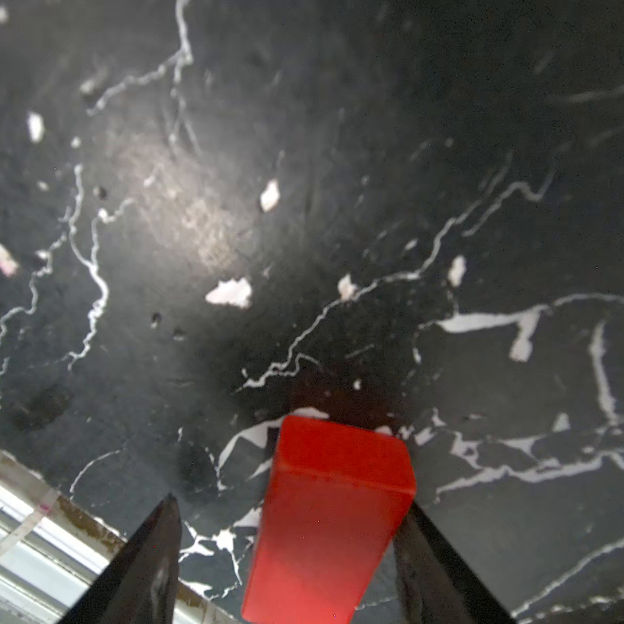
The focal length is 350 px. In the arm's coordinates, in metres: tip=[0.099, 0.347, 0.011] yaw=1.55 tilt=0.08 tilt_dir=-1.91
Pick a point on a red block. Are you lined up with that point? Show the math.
Red block: pixel (329, 513)
Where the gripper would land: (290, 516)
Offset right in the image ≈ 0.010 m
Offset up in the image ≈ 0.018 m
Image right, in the arm's axes = (cos(yaw), sin(yaw)) = (cos(1.55), sin(1.55)) = (0.021, 1.000)
Image up, in the arm's axes = (-sin(yaw), cos(yaw)) = (-1.000, 0.021)
Move = offset right * image right + offset up * image up = 0.010 * (0.021, 1.000) + 0.018 * (-1.000, 0.021) = (-0.018, 0.010) m
Goal = tip + move = (0.099, 0.347) + (-0.018, 0.010) = (0.081, 0.357) m
Distance to move = sqrt((-0.018)^2 + 0.010^2) = 0.021 m
Lined up (within 0.02 m)? 0.021 >= 0.02, so no
